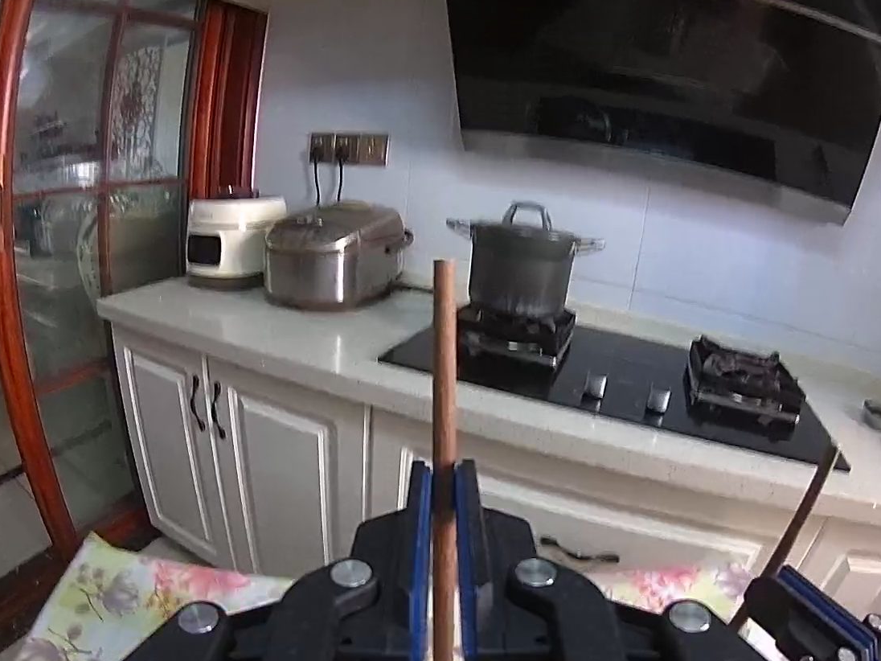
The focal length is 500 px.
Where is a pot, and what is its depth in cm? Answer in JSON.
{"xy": [519, 270], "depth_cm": 84.6}
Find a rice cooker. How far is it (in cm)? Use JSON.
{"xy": [225, 231], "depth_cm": 106.9}
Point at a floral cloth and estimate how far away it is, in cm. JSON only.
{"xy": [113, 597], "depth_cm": 38.3}
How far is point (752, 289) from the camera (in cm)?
100.7
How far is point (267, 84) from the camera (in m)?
1.321
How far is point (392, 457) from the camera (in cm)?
79.9
